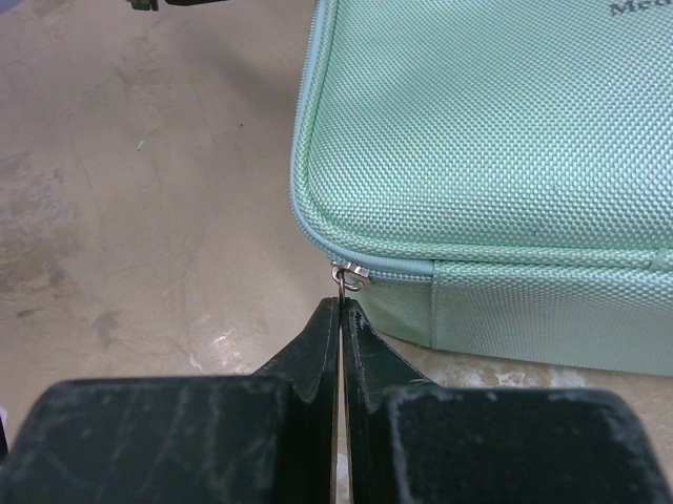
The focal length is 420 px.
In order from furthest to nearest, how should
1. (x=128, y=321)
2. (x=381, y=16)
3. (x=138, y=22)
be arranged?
(x=138, y=22)
(x=128, y=321)
(x=381, y=16)

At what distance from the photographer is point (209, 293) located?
0.752 ft

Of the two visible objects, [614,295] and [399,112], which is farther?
[399,112]

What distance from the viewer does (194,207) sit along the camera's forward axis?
258mm

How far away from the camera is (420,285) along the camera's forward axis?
0.13 meters

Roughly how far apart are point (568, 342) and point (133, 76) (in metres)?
0.36

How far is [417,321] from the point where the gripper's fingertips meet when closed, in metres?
0.03

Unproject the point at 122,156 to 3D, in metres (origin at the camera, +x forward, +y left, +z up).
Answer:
(0.291, 0.158, 0.072)

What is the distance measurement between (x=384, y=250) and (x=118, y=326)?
0.594 ft

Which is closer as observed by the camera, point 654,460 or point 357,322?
point 654,460

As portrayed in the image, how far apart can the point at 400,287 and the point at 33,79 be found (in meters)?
0.40

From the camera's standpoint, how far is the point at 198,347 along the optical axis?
21.7 cm

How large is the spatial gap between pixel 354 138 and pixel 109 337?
18.4 centimetres

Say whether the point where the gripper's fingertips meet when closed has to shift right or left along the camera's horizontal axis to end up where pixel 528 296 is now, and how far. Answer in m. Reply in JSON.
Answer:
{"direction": "right", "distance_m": 0.057}

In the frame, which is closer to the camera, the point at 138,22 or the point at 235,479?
the point at 235,479

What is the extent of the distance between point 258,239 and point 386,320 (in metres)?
0.10

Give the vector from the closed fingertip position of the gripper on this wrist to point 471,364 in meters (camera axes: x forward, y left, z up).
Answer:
(0.038, -0.059, -0.031)

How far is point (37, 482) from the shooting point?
29 millimetres

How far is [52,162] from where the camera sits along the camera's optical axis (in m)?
0.30

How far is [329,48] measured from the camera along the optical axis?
6.35 inches

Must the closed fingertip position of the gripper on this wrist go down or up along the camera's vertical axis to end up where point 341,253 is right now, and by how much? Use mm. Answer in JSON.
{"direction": "up", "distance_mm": 19}

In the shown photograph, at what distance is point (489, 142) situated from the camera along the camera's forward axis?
4.94 inches

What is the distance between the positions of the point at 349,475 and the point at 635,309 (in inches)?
4.01

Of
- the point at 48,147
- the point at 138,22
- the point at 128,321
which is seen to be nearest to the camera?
the point at 128,321

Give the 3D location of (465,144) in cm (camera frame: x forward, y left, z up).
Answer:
(12.7, -3.7, 3.5)

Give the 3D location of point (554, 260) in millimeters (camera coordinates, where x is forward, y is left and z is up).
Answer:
(114, -58, -1)

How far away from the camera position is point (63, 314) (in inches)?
9.54
